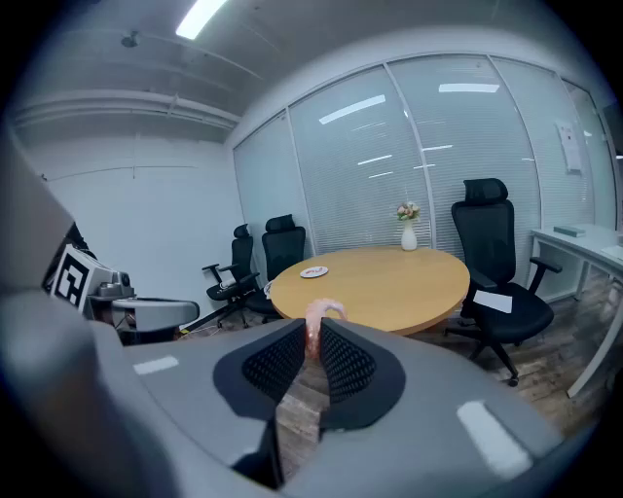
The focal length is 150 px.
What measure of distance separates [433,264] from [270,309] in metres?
1.104

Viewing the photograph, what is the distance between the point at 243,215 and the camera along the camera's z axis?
2001 millimetres

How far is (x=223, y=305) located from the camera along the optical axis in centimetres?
181.3

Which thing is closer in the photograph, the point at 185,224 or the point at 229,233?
the point at 185,224

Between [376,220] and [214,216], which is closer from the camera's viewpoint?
[376,220]

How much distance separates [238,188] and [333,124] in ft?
5.065

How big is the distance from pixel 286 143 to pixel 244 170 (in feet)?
2.588

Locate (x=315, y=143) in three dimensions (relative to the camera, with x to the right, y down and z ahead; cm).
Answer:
(2.2, -97.7, 122.5)

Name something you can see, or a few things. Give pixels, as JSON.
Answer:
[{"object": "shrimp", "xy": [318, 314]}]

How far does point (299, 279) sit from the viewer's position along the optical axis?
731 millimetres

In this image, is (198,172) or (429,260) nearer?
(429,260)

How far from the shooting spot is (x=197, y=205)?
5.307ft

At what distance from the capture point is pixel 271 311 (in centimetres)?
106.5

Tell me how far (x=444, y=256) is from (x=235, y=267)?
1750 mm

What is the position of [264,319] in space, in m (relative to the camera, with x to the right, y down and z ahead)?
(-0.559, 0.834, 1.519)

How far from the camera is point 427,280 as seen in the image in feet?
1.485

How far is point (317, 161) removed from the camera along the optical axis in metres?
1.266

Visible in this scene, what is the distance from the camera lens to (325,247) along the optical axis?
1442 millimetres
